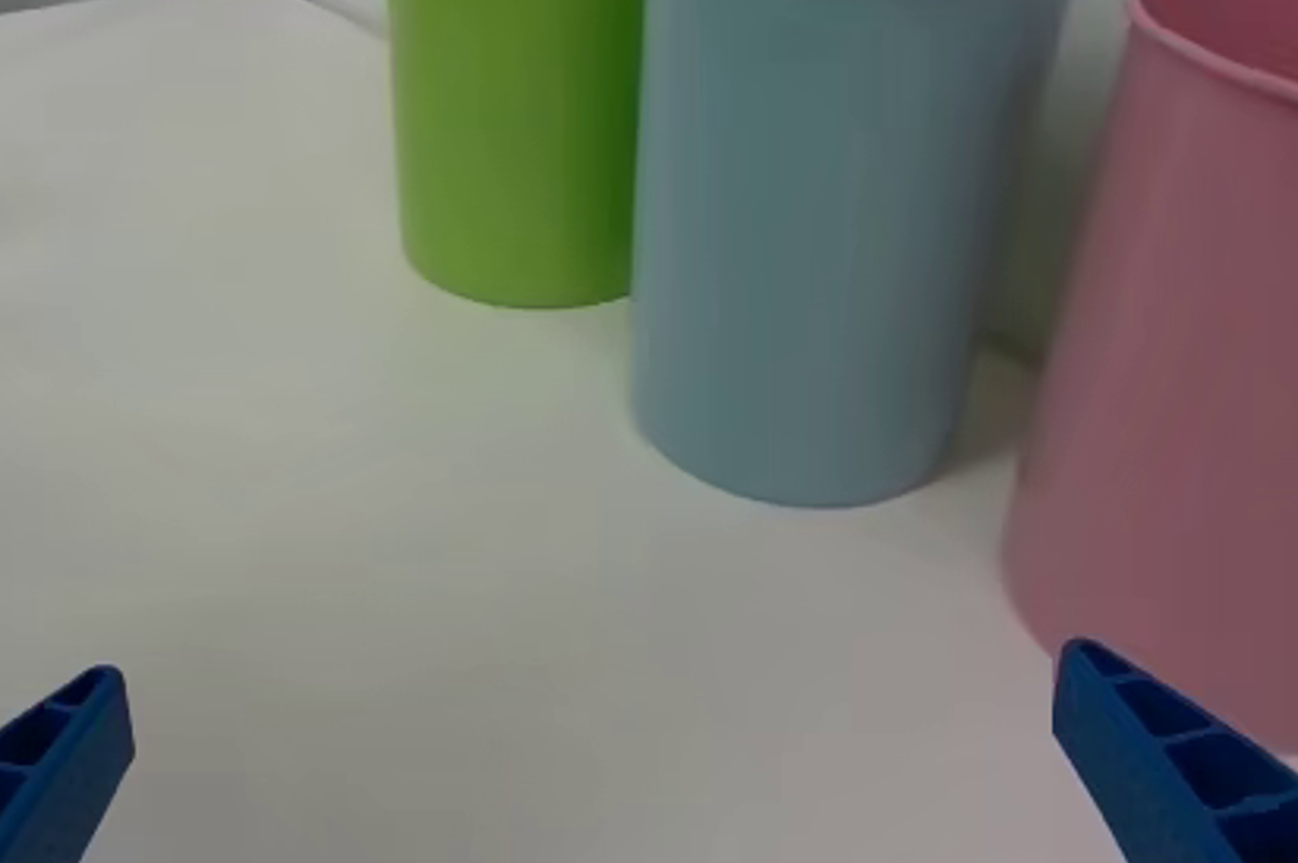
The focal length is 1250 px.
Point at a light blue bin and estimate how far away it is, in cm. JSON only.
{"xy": [833, 130], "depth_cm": 42.1}
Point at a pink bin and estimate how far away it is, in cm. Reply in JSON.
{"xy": [1189, 467], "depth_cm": 37.6}
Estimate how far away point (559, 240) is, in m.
0.615
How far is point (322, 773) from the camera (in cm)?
38.6
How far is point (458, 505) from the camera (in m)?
0.501
